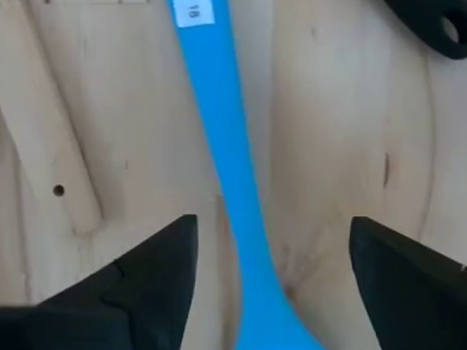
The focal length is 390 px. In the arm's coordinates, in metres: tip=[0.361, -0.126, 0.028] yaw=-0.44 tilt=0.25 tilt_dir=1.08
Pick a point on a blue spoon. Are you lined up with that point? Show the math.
Blue spoon: at (221, 154)
Going straight down, the gripper lands at: (264, 201)
Error right in the picture ≈ -0.016 m
Error up in the picture ≈ 0.019 m
Picture right, in the arm's axes = (cos(yaw), sin(yaw)) = (cos(-0.44), sin(-0.44)) = (0.905, -0.426)
Picture up, in the arm's axes = (-sin(yaw), cos(yaw)) = (0.426, 0.905)
Move = error right × picture right + error up × picture up = -0.016 × (0.905, -0.426) + 0.019 × (0.426, 0.905) = (-0.006, 0.024) m
Target = tip + move = (0.361, -0.126) + (-0.006, 0.024) = (0.355, -0.102) m
Distance to move = √((-0.006)² + 0.024²) = 0.025 m
Lined up (within 0.02 m)? 0.025 ≥ 0.02, so no
